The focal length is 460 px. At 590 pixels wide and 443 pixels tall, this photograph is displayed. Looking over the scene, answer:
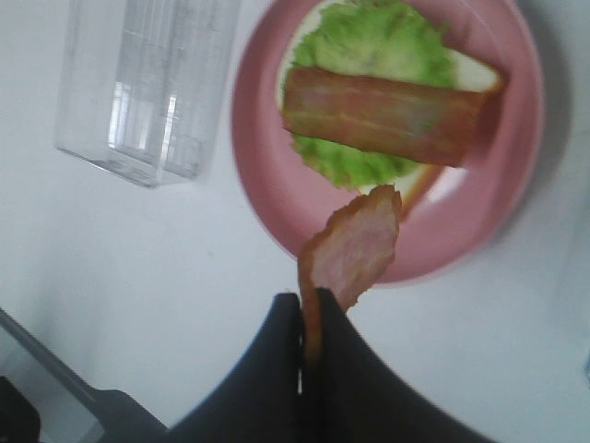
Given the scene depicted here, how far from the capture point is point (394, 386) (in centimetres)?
7.5

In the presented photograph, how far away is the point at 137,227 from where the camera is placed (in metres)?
0.44

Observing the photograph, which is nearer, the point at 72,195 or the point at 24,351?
the point at 72,195

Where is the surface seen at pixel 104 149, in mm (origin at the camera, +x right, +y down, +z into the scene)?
(-186, -53, 452)

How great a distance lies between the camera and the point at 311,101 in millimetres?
302

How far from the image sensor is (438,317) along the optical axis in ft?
0.96

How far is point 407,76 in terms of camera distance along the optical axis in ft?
0.89

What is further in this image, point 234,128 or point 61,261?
point 61,261

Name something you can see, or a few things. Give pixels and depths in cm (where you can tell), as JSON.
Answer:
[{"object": "sandwich", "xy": [378, 114], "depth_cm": 27.7}, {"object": "ham slice", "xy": [350, 250]}]

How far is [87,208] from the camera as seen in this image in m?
0.48

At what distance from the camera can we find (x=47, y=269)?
518 millimetres

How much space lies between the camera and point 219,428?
64mm

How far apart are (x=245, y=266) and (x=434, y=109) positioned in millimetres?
192

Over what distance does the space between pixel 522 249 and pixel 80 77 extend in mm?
387

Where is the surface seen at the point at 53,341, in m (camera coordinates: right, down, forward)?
(-0.267, 0.152, 0.514)

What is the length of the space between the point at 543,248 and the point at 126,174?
303mm

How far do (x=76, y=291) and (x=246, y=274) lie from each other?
0.23 meters
